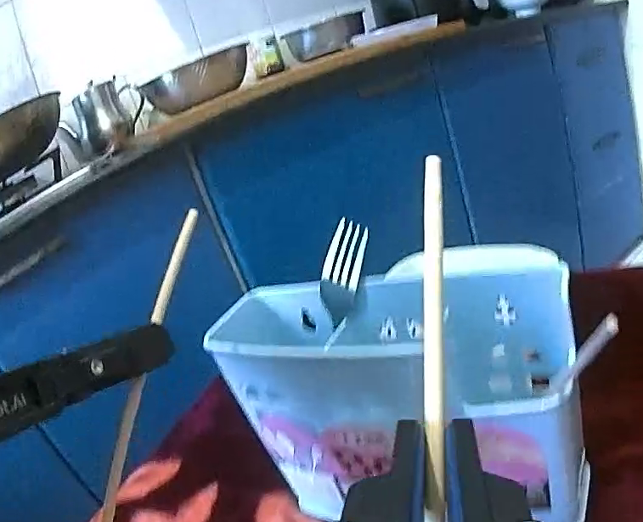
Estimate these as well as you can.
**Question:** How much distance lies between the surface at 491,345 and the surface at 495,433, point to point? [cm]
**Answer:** ~6.1 cm

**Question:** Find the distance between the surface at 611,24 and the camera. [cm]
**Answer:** ~119.7 cm

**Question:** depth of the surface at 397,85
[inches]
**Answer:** ~34.6 in

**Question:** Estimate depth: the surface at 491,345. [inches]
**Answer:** ~10.4 in

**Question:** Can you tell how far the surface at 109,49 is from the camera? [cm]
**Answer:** ~107.4 cm

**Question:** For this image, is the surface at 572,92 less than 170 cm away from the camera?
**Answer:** Yes

